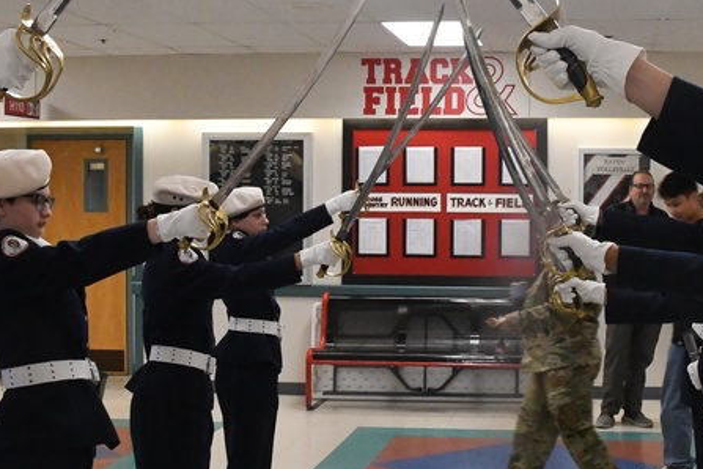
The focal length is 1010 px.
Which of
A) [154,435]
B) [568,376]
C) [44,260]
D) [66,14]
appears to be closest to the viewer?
[44,260]

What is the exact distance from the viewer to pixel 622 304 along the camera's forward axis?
3.40 metres

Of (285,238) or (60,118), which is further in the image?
(60,118)

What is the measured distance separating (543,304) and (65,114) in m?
5.95

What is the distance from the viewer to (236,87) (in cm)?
936

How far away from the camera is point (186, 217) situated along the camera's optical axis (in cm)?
279

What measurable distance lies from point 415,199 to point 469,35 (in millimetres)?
7015

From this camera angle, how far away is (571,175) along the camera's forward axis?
8.84 m

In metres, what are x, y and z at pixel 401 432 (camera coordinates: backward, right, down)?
(-7.60, 0.39, 1.49)

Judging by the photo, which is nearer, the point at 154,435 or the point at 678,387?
the point at 154,435

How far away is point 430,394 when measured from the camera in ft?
28.5

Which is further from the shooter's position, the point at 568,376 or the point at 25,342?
the point at 568,376

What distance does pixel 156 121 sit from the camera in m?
9.87

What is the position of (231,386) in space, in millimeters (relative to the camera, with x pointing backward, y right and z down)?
(-4760, -537, 701)

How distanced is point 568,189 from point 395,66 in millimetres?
1891

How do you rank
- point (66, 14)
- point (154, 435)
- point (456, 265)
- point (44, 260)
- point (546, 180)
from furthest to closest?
point (456, 265) > point (66, 14) > point (154, 435) > point (44, 260) > point (546, 180)

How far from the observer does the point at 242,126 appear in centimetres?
952

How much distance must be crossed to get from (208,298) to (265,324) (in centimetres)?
87

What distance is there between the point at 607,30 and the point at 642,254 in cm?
543

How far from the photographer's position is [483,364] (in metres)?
8.24

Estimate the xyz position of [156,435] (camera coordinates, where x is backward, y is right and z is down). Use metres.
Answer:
(-3.97, -0.73, 0.77)

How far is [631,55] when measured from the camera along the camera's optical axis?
55.2 inches

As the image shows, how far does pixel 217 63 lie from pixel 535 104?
2915mm
